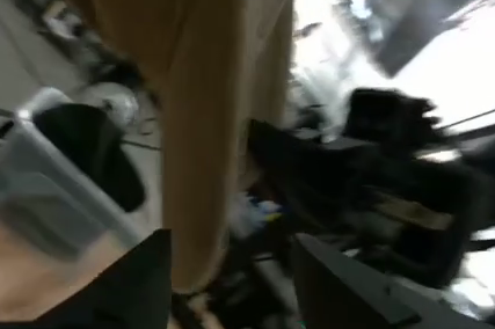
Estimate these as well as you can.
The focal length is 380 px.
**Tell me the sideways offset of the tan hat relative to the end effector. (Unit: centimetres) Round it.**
Left by 1 centimeter

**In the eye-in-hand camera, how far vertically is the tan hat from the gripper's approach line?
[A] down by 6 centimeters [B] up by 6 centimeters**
[B]

